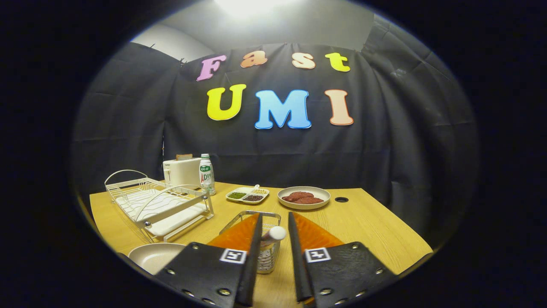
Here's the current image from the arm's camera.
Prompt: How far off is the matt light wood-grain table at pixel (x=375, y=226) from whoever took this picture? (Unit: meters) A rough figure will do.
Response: about 0.25 m

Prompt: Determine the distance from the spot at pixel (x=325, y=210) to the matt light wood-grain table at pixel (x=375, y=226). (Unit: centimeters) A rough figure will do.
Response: about 19 cm

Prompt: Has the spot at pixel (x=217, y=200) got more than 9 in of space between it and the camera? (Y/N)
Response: Y

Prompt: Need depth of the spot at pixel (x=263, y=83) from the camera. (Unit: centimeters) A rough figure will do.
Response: about 81 cm

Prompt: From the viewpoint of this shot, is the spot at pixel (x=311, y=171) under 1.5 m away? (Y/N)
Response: Y

